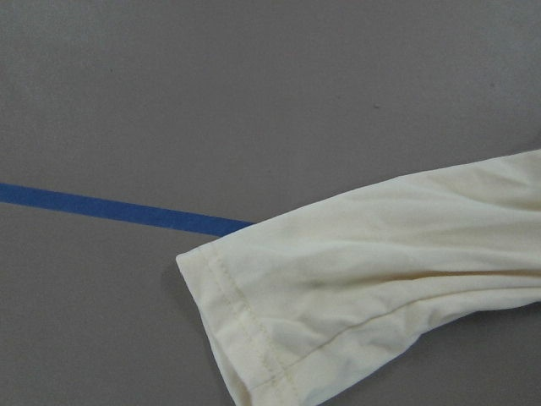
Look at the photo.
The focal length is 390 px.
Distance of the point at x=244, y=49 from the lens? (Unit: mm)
About 227 millimeters.
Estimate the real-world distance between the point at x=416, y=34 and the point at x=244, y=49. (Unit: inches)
It comes to 4.0 inches.
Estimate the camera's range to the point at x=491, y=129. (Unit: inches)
It's roughly 8.6 inches from the lens.
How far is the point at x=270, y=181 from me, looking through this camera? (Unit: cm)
21.2 centimeters or so.
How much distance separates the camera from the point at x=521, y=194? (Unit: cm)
Roughly 20.4 centimeters.
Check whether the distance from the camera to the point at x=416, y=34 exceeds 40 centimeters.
no
